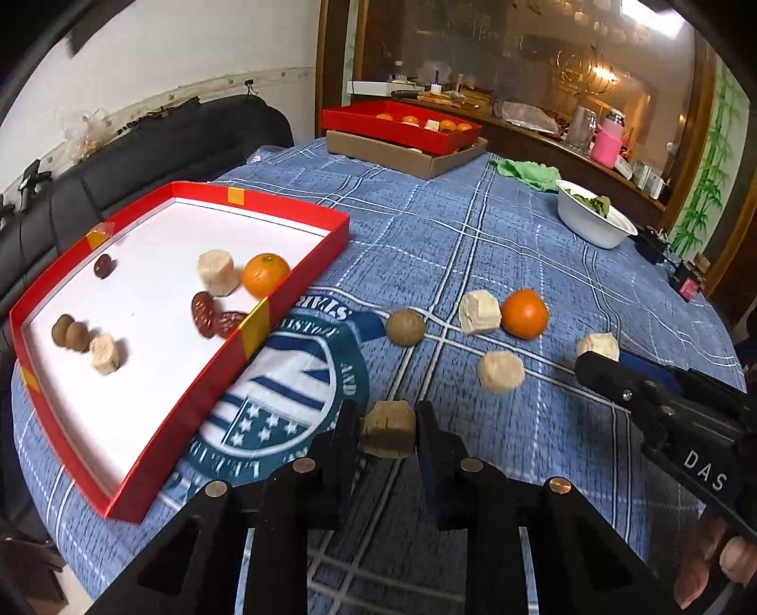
The green cloth and the red tray: which one is nearer to the camera? Format: JSON -> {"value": "red tray"}
The tan chunk @ x=388, y=428 and the pale chunk @ x=478, y=311: which one is nearer to the camera? Format: JSON -> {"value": "tan chunk"}
The beige chunk @ x=501, y=372 and the cardboard box: which one is nearer to the camera? Format: JSON -> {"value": "beige chunk"}
camera to the brown round fruit distance pls
Report lengths in centimetres. Format: JSON -> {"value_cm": 16.4}
Would you mind estimating how wide the tan chunk @ x=388, y=428 is? Report lengths in centimetres. Format: JSON -> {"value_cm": 2.1}
